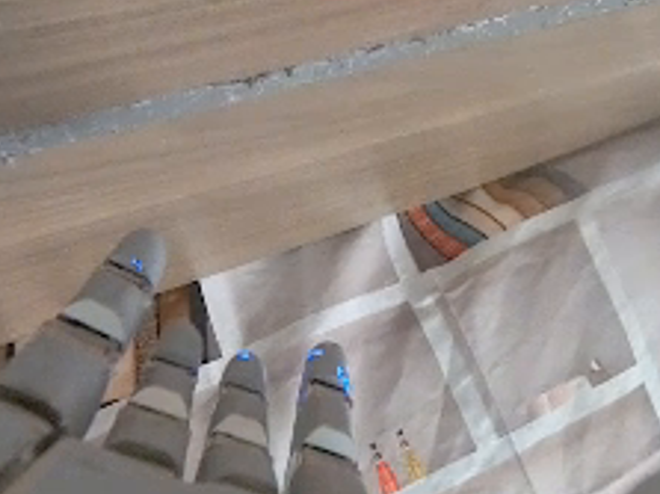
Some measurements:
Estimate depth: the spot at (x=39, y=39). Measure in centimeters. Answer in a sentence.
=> The z-distance from the camera to the spot at (x=39, y=39) is 21 centimeters.
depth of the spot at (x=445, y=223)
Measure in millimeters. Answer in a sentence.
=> Measured from the camera, the spot at (x=445, y=223) is 610 millimeters away.
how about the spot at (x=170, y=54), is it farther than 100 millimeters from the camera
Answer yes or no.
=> yes
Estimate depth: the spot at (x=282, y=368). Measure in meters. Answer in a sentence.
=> The spot at (x=282, y=368) is at a depth of 0.52 meters.
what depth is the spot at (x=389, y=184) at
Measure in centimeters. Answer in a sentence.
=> The distance from the camera to the spot at (x=389, y=184) is 50 centimeters.
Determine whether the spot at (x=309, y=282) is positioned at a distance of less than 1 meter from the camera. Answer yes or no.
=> yes
